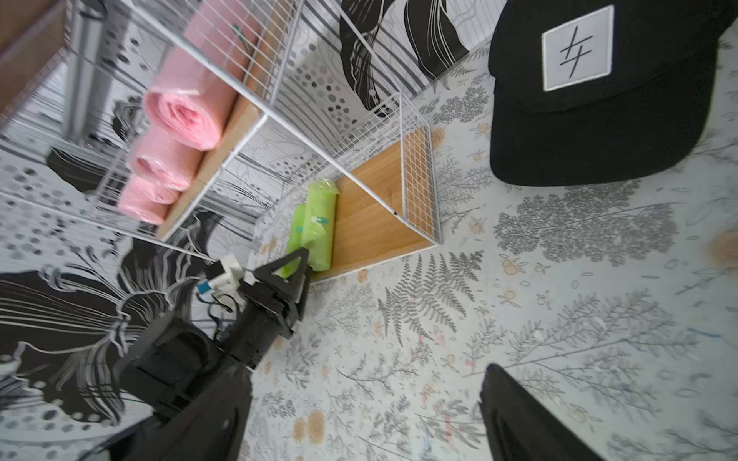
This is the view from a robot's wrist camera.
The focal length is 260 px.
Operator: Looking through the camera, which side of the black cap at 603,71 does the pale pink roll at 162,160 not sit on, left or right?
Robot: right
Operator: In this photo, which way should my eyes move to go from the black cap at 603,71 to the pale pink roll at 162,160, right or left?
Robot: left
